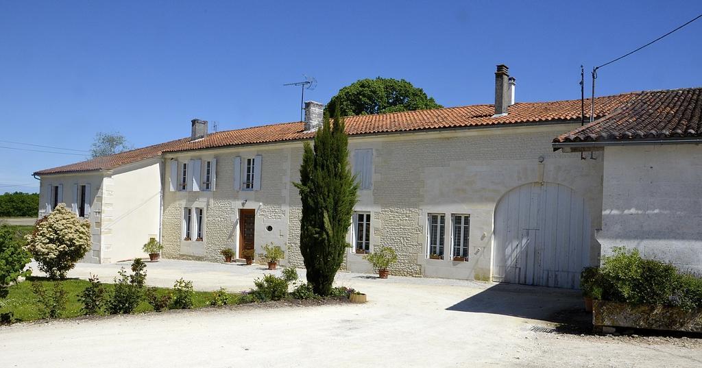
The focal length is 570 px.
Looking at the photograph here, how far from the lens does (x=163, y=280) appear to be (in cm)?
1516

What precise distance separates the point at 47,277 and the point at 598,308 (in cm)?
1371

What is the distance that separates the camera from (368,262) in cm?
1706

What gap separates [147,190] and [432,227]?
1250 centimetres

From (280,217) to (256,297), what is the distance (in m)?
8.63

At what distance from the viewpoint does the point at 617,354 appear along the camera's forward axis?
277 inches

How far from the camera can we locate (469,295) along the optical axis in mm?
12617

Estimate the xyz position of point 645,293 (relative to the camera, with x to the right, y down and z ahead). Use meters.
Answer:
(4.13, 1.54, 8.05)

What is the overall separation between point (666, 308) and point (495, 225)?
6986 millimetres

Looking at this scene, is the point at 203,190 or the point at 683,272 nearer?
the point at 683,272

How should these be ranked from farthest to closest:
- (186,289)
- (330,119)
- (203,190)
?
(203,190) > (330,119) > (186,289)

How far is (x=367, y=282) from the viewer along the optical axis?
585 inches

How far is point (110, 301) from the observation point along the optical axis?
30.9 ft

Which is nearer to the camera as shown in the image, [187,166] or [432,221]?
[432,221]

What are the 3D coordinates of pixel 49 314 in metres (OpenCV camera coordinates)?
(-4.75, 2.05, 9.02)

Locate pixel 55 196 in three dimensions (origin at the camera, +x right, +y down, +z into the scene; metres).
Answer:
(-12.84, 0.54, 24.92)

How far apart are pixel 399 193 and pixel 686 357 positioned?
1018 cm

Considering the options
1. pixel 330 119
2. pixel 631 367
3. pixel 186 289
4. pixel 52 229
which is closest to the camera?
pixel 631 367

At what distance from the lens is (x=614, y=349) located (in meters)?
7.31

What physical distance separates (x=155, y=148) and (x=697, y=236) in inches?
890

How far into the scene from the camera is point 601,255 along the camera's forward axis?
889 cm

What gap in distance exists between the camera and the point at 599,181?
43.5 feet
